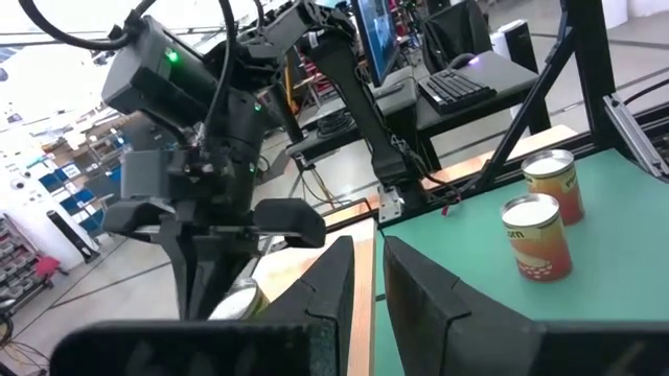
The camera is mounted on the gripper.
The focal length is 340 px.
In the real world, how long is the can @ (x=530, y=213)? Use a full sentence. Taking its longest dimension, the can @ (x=530, y=213) measures about 0.115 m.
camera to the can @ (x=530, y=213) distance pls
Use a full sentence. The can @ (x=530, y=213) sits 0.424 m from the camera.
